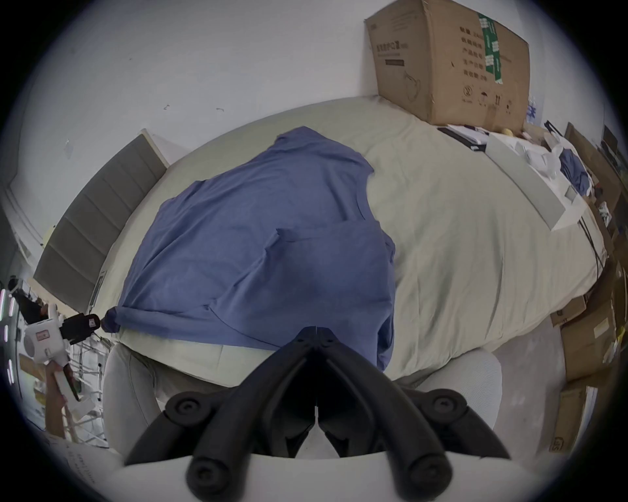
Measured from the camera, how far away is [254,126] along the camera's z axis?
2.538 feet

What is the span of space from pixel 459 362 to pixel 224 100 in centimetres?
136.4

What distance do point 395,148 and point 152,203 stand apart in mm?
950

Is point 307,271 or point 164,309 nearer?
point 307,271

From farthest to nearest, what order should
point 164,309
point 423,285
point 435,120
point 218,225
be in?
point 435,120, point 218,225, point 164,309, point 423,285

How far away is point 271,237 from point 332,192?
129 mm

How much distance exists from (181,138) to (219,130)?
12.08 inches

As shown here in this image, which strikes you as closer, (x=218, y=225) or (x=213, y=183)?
(x=218, y=225)

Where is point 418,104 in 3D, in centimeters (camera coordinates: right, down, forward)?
(37.2, -52.1, 45.3)

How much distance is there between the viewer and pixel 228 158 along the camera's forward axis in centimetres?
56.6

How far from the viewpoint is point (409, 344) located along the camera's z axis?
158 mm

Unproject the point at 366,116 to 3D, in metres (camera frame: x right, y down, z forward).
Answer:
(0.188, -0.476, 0.530)

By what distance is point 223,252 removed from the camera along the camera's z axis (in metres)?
0.286

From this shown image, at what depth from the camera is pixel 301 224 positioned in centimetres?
28.1

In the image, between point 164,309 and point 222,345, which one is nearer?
point 222,345

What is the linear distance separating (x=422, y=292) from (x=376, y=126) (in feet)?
1.667

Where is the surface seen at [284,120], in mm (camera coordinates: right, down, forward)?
(-132, -600, 707)

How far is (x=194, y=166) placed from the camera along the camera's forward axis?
0.674 meters

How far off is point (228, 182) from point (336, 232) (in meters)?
0.333

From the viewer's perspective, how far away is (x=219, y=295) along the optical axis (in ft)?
0.784

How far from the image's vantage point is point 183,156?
3.299 ft

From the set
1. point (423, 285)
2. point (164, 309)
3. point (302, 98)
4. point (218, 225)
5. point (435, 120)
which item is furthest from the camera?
point (302, 98)

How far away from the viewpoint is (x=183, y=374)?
0.639 ft
